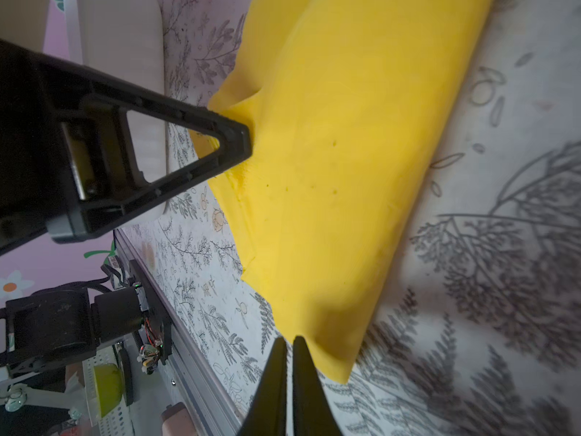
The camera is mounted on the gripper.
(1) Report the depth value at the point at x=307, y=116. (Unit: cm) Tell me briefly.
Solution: Close to 9.5 cm.
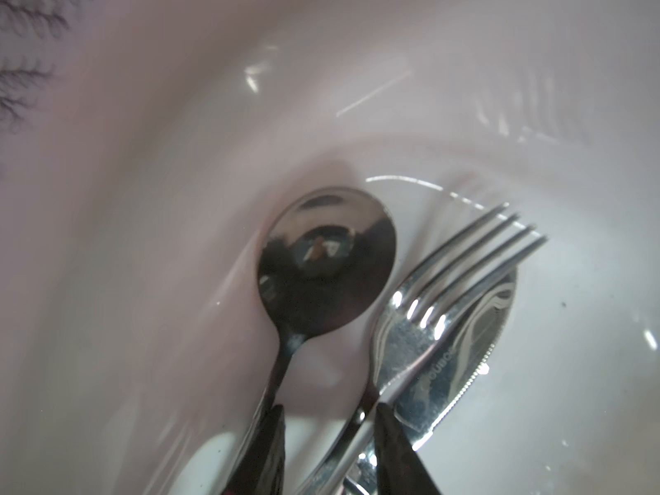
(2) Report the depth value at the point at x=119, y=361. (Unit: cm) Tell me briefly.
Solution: Close to 8.7 cm.
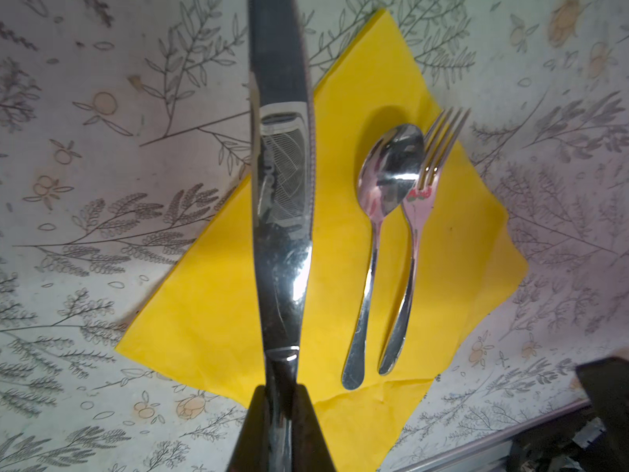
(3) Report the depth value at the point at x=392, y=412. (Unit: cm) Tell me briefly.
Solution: Close to 20.7 cm.
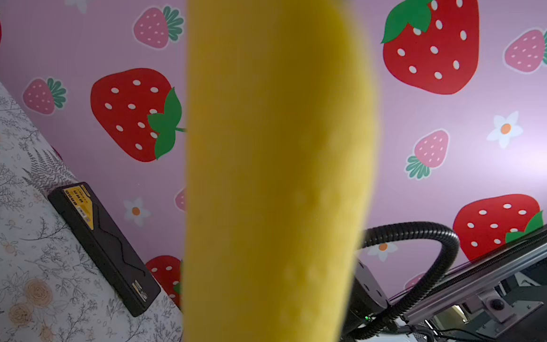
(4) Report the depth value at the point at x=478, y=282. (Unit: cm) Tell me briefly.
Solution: Close to 70.0 cm.
